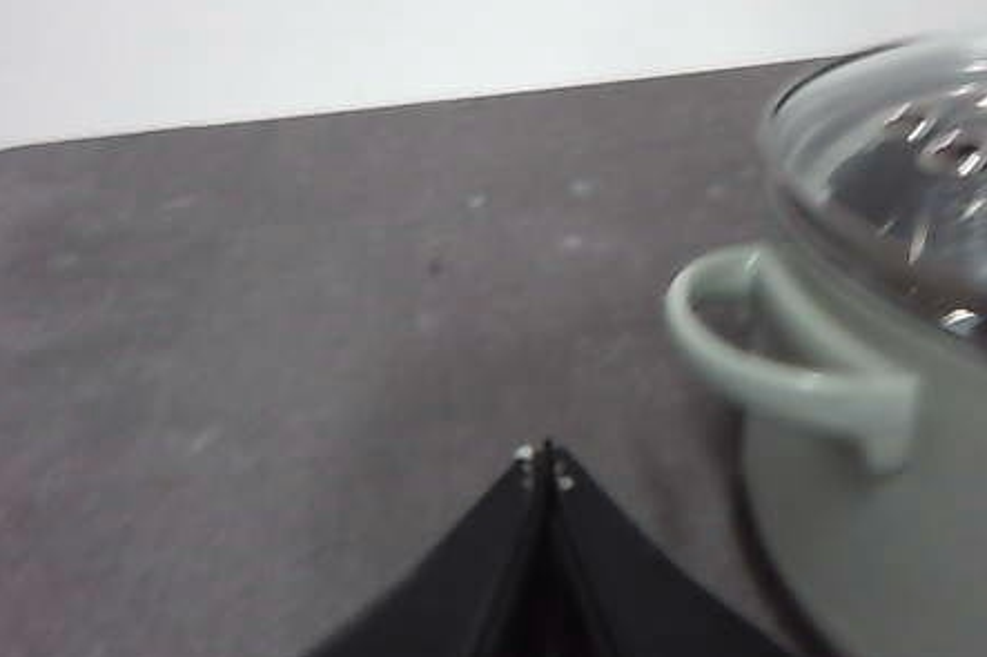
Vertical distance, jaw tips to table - 6.3 inches
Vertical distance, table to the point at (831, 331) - 4.7 inches
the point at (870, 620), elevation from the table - 1.8 inches
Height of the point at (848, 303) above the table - 5.0 inches
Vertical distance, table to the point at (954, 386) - 4.8 inches
